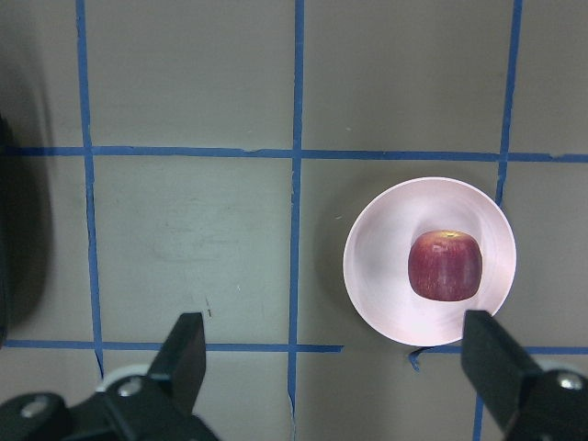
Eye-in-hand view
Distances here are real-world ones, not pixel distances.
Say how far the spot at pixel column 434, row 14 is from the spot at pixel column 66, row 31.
about 40.8 centimeters
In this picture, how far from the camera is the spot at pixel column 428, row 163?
about 50.3 centimeters
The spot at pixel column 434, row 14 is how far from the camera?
about 47.7 centimeters
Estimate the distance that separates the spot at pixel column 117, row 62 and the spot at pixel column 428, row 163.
about 37.2 centimeters
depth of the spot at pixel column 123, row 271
about 51.7 centimeters
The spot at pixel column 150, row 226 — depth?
about 51.0 centimeters
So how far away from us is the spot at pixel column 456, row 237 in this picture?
about 45.2 centimeters
